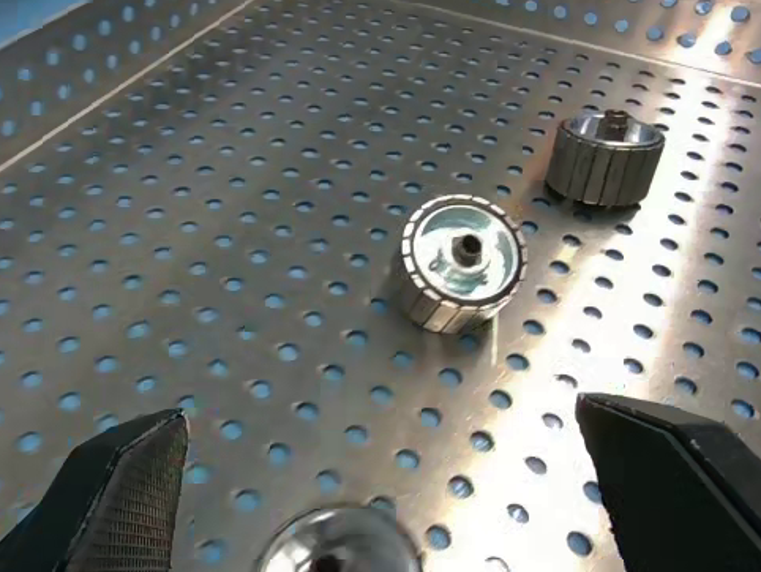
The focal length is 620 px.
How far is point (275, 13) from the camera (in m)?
0.349
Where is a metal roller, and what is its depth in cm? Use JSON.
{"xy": [607, 154], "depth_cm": 23.5}
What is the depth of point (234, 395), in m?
0.199
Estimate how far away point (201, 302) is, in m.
0.222
